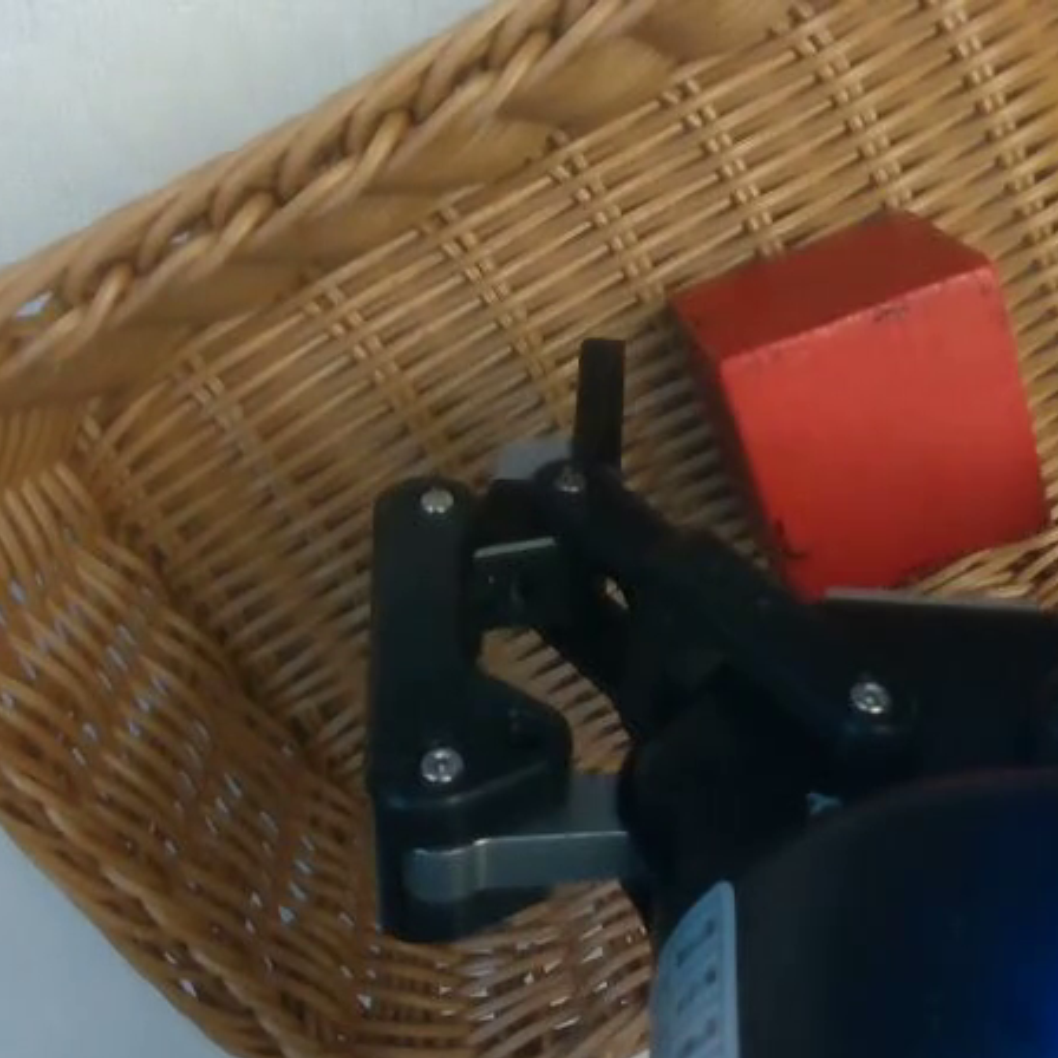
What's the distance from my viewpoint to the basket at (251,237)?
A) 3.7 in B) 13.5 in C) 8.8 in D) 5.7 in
C
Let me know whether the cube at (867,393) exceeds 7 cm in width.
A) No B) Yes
A
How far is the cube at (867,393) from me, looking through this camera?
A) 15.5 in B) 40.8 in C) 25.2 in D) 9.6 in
D
